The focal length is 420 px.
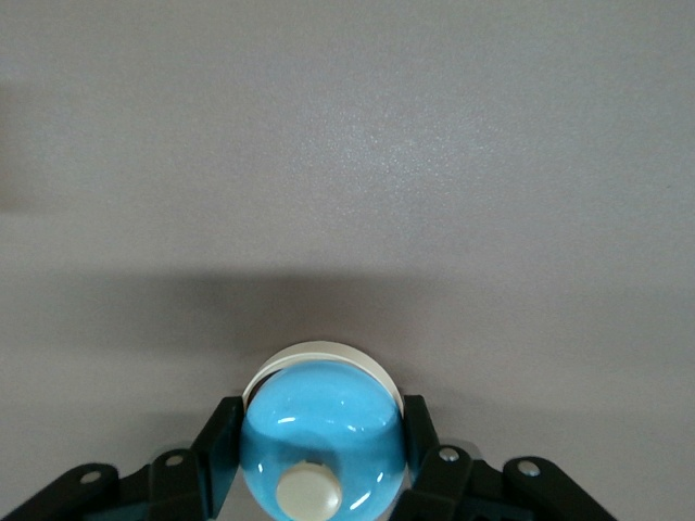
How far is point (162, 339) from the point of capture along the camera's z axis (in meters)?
0.161

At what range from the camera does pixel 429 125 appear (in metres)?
0.154

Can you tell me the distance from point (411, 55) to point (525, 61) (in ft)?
0.138

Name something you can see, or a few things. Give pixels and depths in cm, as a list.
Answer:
- bell (320, 434): 12.5 cm

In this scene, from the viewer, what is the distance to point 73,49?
0.151 metres

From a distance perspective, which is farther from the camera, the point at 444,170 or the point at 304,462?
the point at 444,170

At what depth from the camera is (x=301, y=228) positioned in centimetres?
15.8

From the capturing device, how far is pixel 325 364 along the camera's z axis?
138 millimetres

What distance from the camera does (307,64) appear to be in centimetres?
15.2

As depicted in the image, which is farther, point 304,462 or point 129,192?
point 129,192

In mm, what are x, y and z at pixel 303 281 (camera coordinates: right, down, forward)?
(-18, 7, 160)

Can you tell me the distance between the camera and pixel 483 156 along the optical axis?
0.156m

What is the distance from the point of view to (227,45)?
151 millimetres

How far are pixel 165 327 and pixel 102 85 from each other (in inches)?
3.63

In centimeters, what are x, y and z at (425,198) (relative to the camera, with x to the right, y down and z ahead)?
(2.8, -2.4, 15.7)

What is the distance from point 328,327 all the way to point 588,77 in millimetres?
134

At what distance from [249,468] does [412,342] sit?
0.237ft
